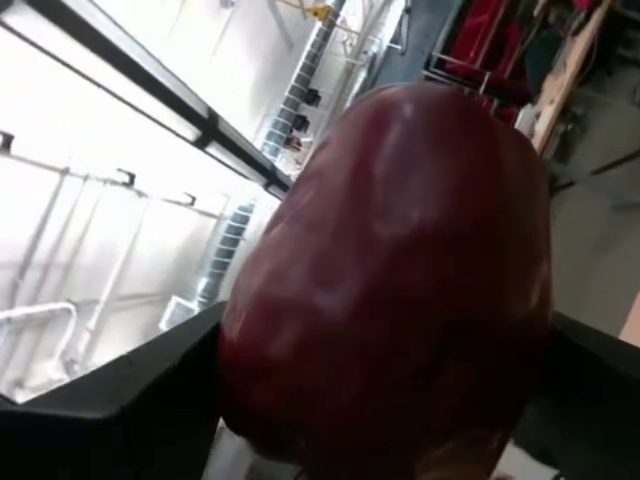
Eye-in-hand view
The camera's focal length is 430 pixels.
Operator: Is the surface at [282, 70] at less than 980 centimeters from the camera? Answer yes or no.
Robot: yes
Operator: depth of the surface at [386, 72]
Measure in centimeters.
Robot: ~526.8 centimeters
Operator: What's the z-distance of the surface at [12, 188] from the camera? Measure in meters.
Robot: ~2.217 meters
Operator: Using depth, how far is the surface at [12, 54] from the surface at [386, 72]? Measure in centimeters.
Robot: ~418.3 centimeters
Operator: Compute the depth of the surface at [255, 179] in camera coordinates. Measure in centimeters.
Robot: ~309.1 centimeters
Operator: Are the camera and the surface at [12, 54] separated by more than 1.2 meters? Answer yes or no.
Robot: yes
